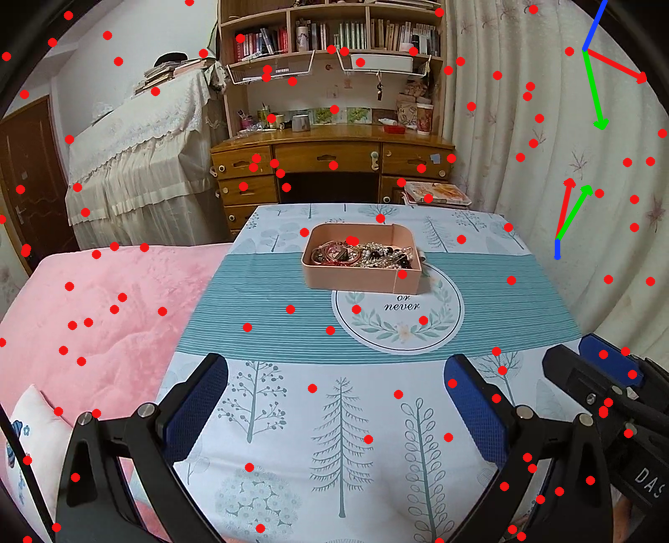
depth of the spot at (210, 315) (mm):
368
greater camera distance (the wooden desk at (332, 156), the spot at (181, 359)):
wooden desk at (332, 156)
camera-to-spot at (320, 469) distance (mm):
209
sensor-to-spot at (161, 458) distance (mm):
46
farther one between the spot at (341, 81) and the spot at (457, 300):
spot at (341, 81)
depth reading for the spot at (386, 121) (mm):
1286
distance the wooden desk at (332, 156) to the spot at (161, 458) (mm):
1203
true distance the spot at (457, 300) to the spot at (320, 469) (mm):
307
